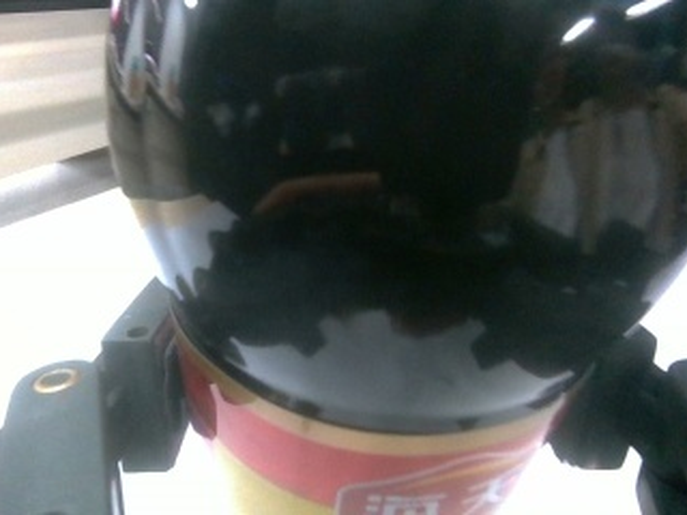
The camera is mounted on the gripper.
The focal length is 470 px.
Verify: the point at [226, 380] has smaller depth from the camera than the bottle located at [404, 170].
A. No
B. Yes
A
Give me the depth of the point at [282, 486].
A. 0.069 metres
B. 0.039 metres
A
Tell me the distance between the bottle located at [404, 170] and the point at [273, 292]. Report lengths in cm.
1.9 centimetres
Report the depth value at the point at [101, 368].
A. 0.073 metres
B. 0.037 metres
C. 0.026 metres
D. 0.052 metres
A
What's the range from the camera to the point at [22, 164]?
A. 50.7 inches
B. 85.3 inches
A
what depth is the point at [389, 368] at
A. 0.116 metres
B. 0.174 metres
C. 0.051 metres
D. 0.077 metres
C
